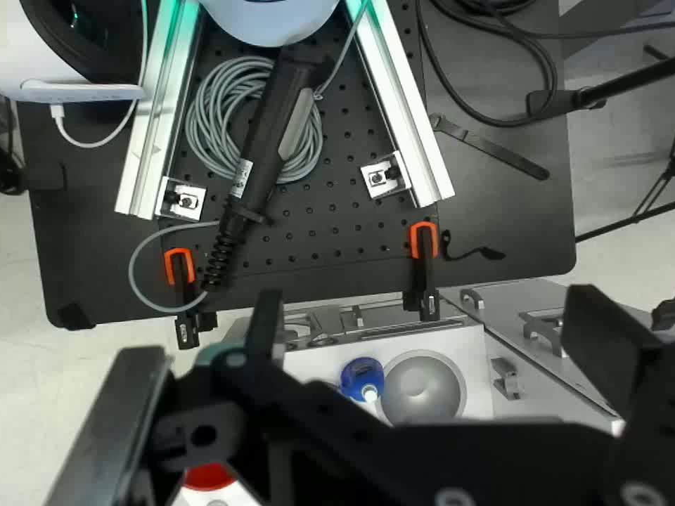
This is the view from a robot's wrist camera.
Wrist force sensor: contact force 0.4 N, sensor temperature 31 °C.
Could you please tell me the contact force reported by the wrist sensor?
0.4 N
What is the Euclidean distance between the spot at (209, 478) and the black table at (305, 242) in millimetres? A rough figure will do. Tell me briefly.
Close to 509 millimeters.
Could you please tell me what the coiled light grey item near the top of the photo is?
It is a coiled length of cable.
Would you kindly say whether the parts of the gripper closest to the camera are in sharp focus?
No, the closest gripper parts look blurry.
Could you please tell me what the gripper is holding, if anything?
Nothing that can be seen.
